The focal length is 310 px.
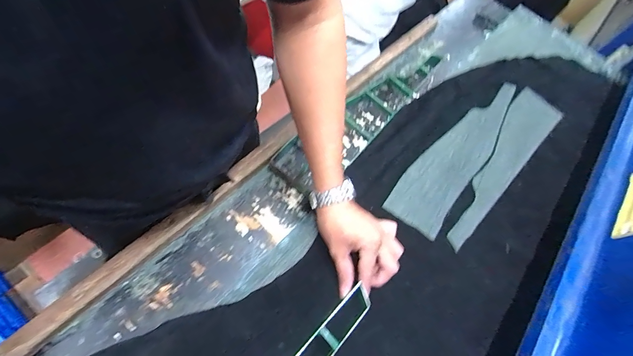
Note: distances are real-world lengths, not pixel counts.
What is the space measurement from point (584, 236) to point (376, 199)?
10.95 inches

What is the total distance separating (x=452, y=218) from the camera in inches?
20.52

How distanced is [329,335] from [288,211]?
0.198 meters

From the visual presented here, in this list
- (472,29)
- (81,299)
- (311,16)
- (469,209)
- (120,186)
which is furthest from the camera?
(472,29)

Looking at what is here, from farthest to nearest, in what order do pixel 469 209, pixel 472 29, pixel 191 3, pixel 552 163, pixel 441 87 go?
pixel 472 29 → pixel 441 87 → pixel 552 163 → pixel 469 209 → pixel 191 3

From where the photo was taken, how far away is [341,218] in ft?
1.390

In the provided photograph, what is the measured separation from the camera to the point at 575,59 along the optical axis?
2.716 ft

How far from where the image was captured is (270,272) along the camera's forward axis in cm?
43.7

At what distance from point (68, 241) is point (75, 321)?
116.8cm

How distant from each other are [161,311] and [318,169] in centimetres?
27.9

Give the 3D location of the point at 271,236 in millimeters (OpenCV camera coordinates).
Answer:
(-70, 91, 484)

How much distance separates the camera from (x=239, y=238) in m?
0.473

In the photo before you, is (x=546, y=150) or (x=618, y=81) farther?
(x=618, y=81)

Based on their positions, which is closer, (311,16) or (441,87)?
(311,16)

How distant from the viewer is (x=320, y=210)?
43.4cm

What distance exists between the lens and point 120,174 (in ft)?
0.903

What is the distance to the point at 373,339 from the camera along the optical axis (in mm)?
417

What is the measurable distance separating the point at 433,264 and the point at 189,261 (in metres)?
0.360

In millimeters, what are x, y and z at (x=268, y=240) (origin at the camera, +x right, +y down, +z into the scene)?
(-73, 96, 480)

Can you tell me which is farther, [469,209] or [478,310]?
[469,209]

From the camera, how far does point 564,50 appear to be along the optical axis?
859 millimetres

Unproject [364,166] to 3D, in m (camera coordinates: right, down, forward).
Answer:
(0.085, -0.020, 0.553)

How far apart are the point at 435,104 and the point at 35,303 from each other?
1.504 m
